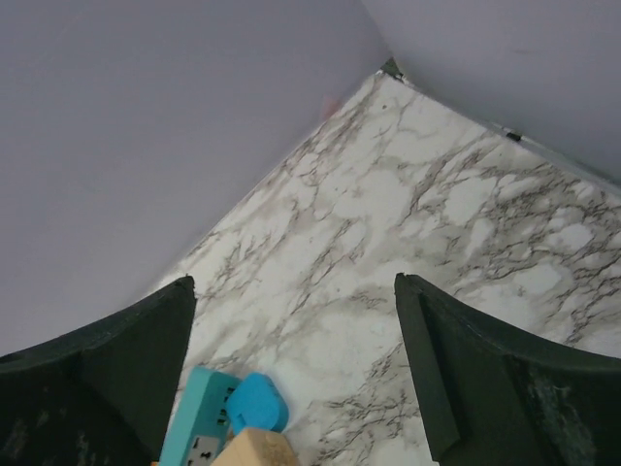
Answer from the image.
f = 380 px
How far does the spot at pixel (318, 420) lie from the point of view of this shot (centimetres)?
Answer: About 34.4 centimetres.
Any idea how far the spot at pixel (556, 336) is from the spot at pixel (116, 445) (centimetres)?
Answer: About 28.9 centimetres.
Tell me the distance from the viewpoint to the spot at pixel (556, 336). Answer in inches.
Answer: About 10.7 inches.
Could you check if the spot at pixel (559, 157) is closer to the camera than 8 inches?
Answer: No.
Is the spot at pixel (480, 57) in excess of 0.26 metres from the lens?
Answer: Yes.
